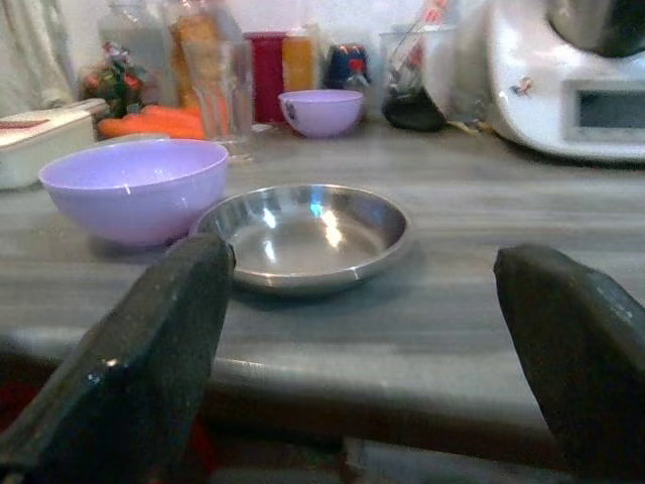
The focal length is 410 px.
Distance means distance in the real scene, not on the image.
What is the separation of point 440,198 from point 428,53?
0.409 meters

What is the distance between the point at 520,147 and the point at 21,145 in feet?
2.089

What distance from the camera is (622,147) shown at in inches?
18.83

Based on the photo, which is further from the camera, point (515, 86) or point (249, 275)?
point (515, 86)

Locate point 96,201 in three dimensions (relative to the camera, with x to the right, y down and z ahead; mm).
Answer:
(-161, -25, 291)

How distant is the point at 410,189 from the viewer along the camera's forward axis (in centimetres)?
43.0

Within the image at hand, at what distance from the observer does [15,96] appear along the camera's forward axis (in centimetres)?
90.6

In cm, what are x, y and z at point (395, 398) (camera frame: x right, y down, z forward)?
(3.6, 7.8, 19.3)

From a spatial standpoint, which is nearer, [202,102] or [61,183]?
[61,183]

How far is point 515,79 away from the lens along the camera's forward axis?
532 millimetres

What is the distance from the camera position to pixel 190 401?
77mm

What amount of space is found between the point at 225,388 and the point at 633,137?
0.533 metres

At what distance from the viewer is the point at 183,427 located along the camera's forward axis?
0.074m

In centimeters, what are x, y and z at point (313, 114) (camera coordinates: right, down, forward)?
(-1.1, -19.0, 63.9)

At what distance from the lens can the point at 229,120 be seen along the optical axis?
525mm

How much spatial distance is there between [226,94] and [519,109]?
37.2cm

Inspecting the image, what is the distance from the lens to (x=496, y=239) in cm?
31.9

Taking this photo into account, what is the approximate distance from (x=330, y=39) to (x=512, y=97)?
40.5 cm

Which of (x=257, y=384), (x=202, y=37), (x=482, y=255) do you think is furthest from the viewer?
(x=202, y=37)

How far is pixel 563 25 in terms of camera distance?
52.5 cm

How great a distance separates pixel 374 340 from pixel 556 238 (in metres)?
0.194

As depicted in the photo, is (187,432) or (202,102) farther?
(202,102)

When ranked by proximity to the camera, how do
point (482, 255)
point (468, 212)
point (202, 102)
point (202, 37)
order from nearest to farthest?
point (482, 255)
point (468, 212)
point (202, 102)
point (202, 37)
